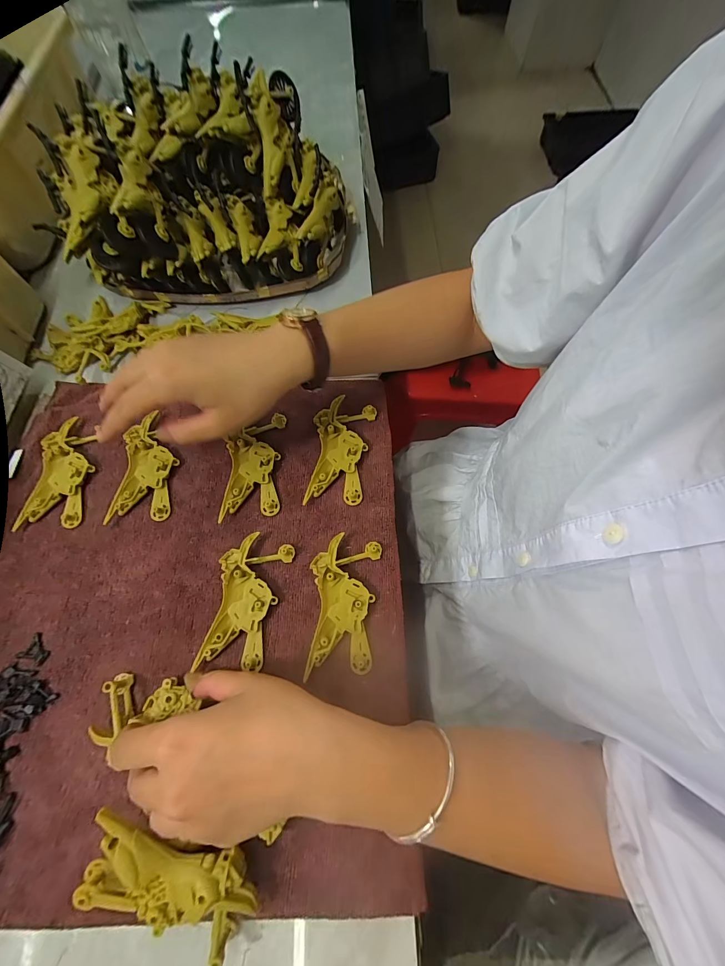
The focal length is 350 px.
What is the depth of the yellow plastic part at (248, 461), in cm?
31.5
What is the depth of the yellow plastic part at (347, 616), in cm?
27.4
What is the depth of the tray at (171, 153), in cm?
36.8
